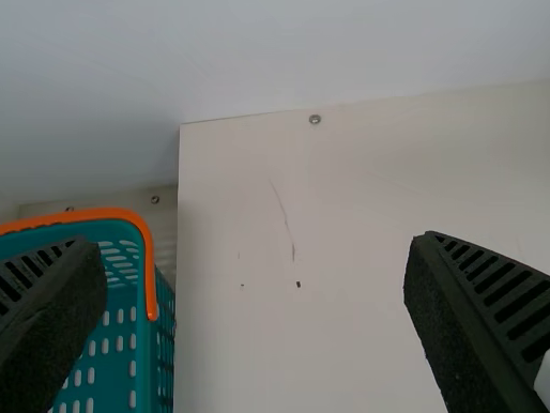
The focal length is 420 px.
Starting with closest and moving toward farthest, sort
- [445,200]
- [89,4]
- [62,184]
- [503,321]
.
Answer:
[503,321], [89,4], [445,200], [62,184]

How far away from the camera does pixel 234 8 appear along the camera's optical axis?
1.298 ft

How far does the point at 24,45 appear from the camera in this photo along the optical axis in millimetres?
416

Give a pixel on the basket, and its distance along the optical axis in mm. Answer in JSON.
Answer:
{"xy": [143, 388], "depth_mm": 336}

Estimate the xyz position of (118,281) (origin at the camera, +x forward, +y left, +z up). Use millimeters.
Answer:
(564, 211, -102)

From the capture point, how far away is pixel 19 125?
51.3 centimetres

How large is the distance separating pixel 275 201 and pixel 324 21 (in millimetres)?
194

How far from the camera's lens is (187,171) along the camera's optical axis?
0.50 meters

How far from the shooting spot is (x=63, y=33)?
1.339 ft

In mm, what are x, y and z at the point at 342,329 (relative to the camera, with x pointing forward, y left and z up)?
(406, -67, -120)

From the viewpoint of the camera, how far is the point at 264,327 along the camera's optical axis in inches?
16.32

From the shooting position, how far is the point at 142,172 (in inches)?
24.41

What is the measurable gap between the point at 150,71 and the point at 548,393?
0.47 meters

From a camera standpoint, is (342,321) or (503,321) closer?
(503,321)

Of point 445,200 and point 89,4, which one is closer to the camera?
point 89,4

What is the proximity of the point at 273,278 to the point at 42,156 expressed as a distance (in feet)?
1.21

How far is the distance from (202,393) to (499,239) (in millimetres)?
336

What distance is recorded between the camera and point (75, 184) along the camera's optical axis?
0.63 meters
